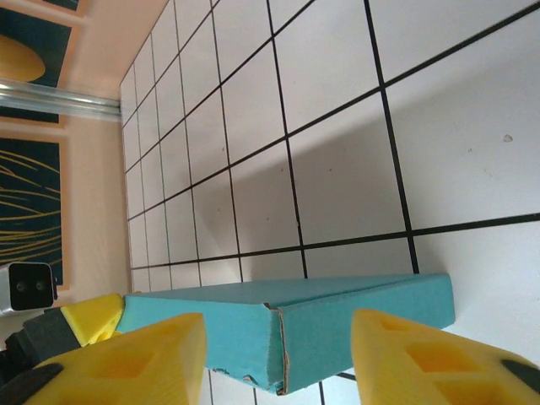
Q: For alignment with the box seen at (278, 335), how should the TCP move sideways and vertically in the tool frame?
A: right by 0.001m / down by 0.019m
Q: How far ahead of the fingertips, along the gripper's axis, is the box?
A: 0.015m
